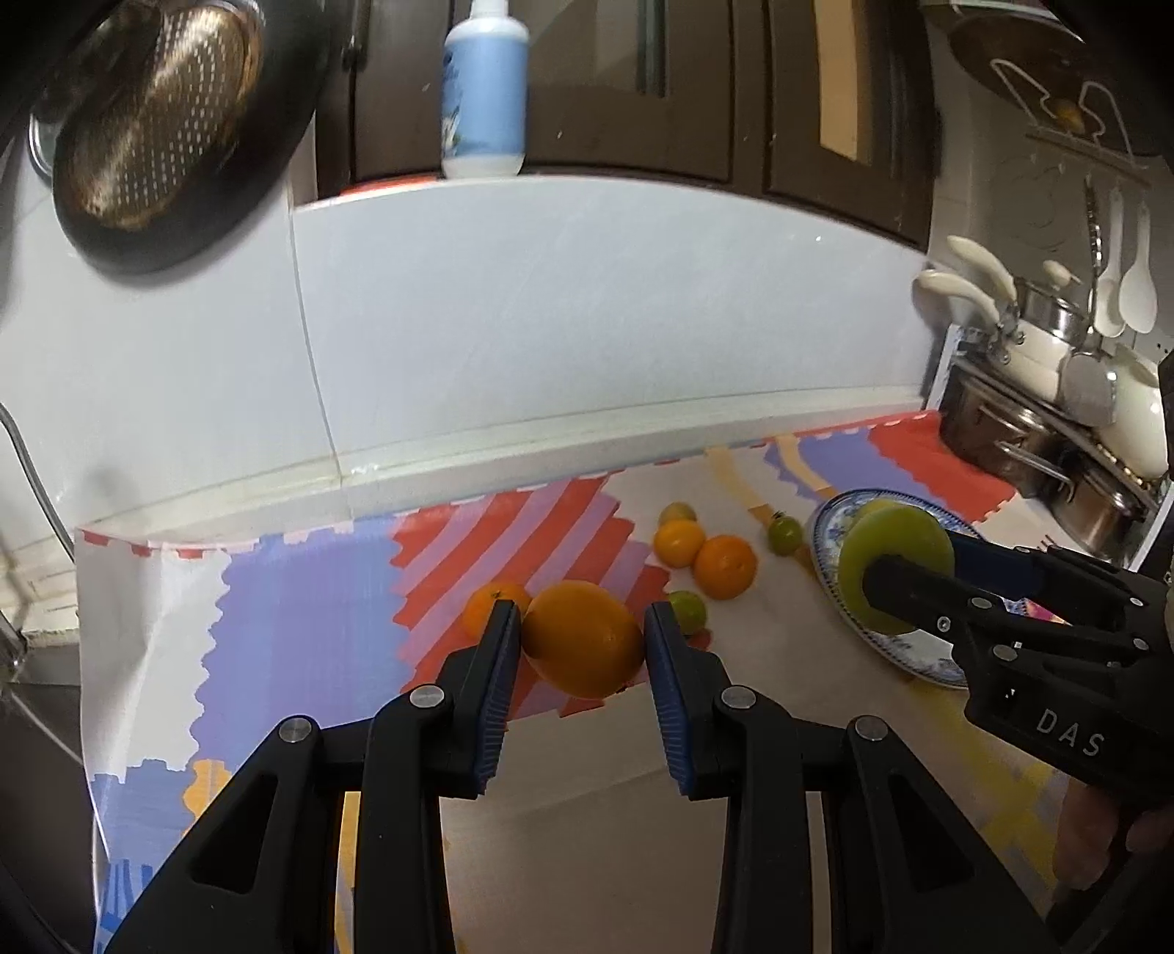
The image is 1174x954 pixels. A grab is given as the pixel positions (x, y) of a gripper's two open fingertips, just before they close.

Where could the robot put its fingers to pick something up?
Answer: [[664, 576], [776, 585]]

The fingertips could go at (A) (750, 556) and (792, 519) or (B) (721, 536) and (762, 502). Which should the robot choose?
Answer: A

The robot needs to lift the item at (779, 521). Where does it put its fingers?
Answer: [[746, 527], [817, 558]]

